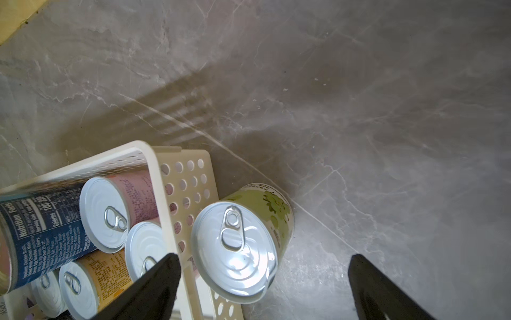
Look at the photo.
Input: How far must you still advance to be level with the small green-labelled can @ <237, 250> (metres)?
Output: ~0.031 metres
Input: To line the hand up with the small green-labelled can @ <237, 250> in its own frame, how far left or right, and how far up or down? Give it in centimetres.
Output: Left 1.9 centimetres; down 2.8 centimetres
